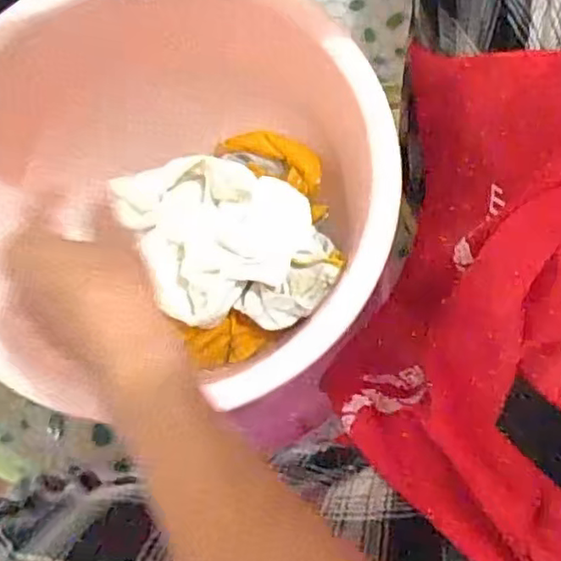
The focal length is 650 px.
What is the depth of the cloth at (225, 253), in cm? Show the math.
Edges: (140, 252), (340, 252)
Real size ≈ 17.6 cm
Apparent size = 340 - 140 = 200 px
Depth = focal length × real size / apparent size = 650 × 17.6 / 200 = 57.2 cm
